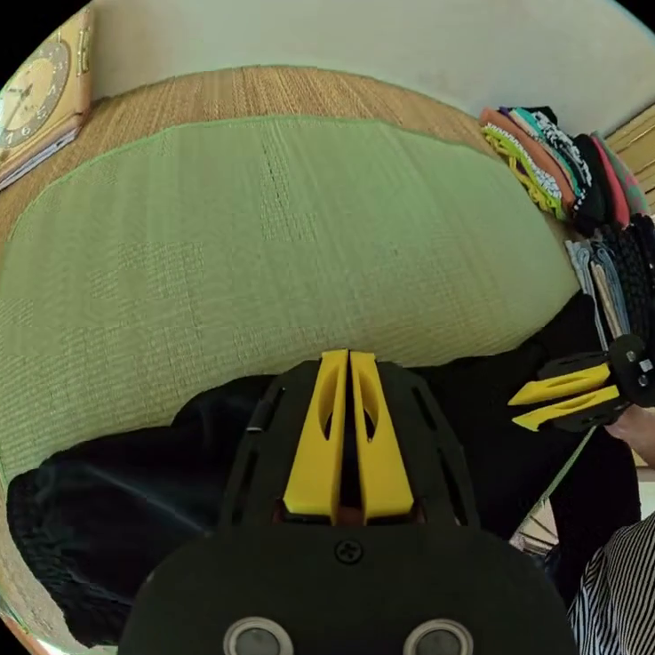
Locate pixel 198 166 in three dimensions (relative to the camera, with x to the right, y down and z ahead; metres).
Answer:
(-0.196, -0.246, 0.314)

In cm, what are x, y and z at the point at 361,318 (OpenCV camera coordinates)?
(4.1, -1.1, 30.3)

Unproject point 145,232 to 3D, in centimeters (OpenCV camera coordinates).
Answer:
(-23.6, -13.0, 26.9)

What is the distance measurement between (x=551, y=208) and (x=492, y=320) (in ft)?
2.092

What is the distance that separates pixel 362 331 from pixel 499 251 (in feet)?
1.211

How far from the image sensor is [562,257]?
55.4cm

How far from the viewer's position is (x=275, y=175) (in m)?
0.337

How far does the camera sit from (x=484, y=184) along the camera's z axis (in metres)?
0.503

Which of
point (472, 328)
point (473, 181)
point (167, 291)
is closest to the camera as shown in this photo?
point (167, 291)

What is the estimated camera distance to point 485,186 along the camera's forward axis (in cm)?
50.1

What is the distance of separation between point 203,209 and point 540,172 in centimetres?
95.9

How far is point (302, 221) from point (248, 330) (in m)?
0.162

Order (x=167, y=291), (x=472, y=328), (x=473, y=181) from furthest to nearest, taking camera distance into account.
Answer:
(x=473, y=181), (x=472, y=328), (x=167, y=291)

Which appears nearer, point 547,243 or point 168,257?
point 168,257

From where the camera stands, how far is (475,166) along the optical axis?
1.708 feet

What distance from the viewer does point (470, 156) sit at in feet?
1.754

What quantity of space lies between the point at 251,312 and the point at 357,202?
230 millimetres

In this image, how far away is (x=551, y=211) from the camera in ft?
1.970

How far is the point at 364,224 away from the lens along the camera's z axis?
0.347 m

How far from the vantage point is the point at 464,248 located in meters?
0.394

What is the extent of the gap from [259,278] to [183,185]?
19.7cm

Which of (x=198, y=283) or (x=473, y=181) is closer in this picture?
(x=198, y=283)
